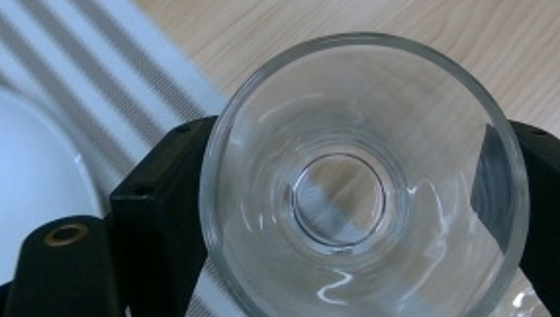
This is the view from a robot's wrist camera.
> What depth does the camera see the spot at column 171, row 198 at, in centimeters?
Approx. 7.7 cm.
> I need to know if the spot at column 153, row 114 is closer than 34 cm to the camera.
Yep.
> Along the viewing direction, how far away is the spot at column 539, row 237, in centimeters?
Approx. 8.0 cm.
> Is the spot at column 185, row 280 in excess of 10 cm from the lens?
Nope.
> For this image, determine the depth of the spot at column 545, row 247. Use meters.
Approx. 0.078 m.
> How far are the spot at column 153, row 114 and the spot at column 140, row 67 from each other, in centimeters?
Approx. 2.9 cm.
